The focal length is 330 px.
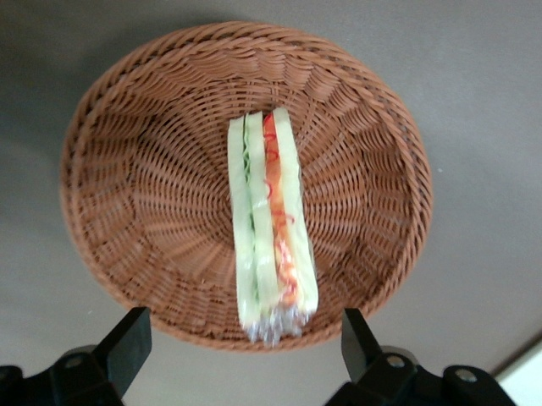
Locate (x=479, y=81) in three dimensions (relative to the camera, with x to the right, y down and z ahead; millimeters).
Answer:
(166, -101, 262)

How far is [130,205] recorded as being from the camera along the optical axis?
307mm

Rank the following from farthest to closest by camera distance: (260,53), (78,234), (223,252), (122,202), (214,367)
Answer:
(214,367), (223,252), (122,202), (78,234), (260,53)

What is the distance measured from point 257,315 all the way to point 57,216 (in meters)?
0.244

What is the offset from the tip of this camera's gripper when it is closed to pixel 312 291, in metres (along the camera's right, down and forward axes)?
(0.037, 0.001, 0.044)

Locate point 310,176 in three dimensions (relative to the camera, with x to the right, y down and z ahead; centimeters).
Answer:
(3.2, -2.7, 28.1)

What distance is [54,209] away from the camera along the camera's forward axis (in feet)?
1.049

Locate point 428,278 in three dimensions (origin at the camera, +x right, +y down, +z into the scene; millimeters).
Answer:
(169, 78, 355)

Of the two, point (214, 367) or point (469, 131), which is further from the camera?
point (214, 367)

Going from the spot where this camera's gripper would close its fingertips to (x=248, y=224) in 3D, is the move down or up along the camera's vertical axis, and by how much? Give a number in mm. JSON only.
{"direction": "up", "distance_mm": 41}

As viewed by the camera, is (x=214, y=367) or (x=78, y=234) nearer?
(x=78, y=234)

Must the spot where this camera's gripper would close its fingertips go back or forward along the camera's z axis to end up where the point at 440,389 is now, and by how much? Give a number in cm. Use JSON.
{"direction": "back", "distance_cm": 6.7}

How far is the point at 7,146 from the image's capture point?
0.955 ft

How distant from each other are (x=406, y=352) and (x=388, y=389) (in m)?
0.371

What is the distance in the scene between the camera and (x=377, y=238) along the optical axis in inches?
11.66

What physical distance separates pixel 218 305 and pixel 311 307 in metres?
0.164

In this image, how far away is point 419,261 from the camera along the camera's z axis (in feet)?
1.129

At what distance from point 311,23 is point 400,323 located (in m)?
0.334

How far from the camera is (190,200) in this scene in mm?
300

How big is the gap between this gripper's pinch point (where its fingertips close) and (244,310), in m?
0.043

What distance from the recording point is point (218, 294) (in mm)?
348

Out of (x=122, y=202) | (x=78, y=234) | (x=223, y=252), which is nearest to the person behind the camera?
(x=78, y=234)

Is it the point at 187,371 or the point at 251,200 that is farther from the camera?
the point at 187,371

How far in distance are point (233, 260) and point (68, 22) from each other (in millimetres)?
238

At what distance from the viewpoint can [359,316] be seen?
136mm

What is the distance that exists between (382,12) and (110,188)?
0.259 m

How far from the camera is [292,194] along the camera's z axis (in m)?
0.223
